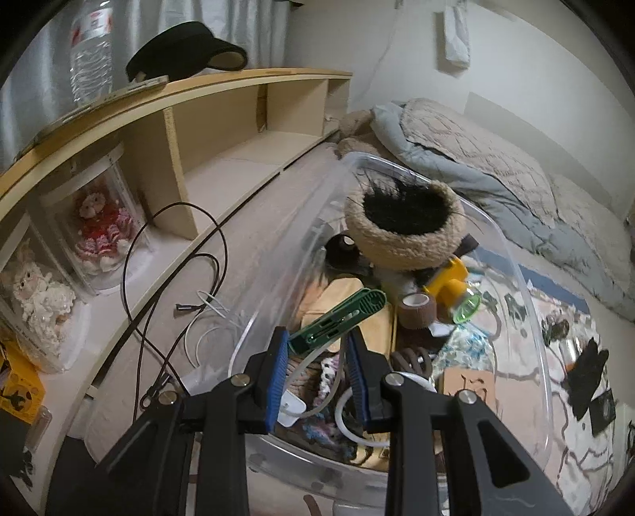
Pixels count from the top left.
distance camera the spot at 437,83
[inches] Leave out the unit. 30
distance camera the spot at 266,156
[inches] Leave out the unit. 27
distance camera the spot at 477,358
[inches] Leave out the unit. 8
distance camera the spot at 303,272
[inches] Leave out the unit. 8
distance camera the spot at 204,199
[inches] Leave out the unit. 20
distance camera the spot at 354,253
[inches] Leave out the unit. 12
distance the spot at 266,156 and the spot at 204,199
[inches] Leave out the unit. 11
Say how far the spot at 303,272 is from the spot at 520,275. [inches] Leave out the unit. 10
